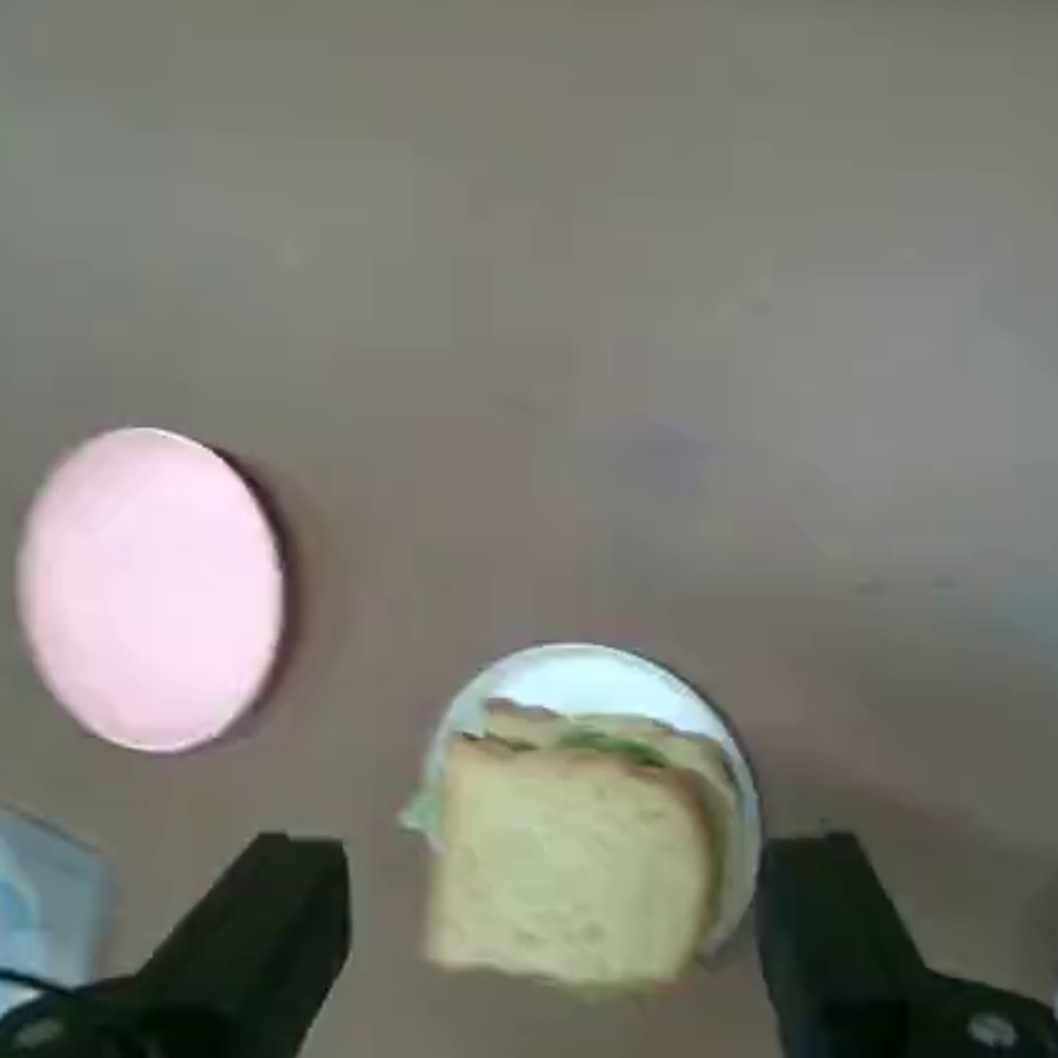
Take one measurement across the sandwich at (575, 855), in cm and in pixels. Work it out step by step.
Actual size ≈ 12.8 cm
Edges: (559, 983), (593, 715)
Size in the image = √((593 - 559)² + (983 - 715)²) = 270 px
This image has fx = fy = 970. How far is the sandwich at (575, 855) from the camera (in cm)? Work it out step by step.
Distance from the camera = focal length · actual size / size in the image = 970 · 12.8 / 270 = 46.0 cm
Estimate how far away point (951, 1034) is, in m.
0.091
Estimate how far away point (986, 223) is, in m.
0.450
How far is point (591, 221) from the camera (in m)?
0.515
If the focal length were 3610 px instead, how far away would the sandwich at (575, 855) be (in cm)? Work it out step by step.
Distance from the camera = focal length · actual size / size in the image = 3610 · 12.8 / 270 = 171.1 cm
